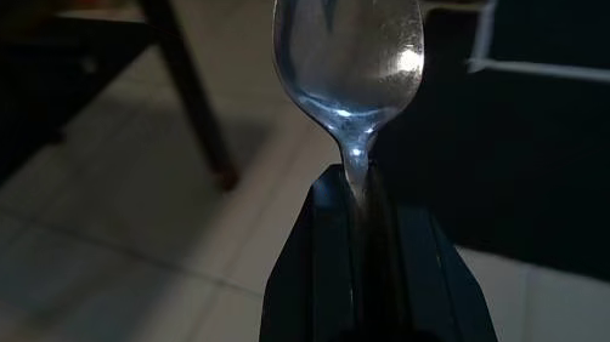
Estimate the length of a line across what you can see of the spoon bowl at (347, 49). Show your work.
Actual size ≈ 3.9 cm
Edge pixels: (274, 49), (423, 49)
Apparent size = 423 − 274 = 149 px
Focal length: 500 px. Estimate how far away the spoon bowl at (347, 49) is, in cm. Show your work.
Depth = focal length × actual size ÷ apparent size = 500 × 3.9 ÷ 149 = 13.1 cm
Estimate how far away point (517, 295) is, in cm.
81.5
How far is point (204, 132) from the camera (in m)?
0.99
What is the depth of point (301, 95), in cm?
12.1
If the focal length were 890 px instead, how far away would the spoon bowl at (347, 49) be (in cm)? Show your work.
Depth = focal length × actual size ÷ apparent size = 890 × 3.9 ÷ 149 = 23.3 cm
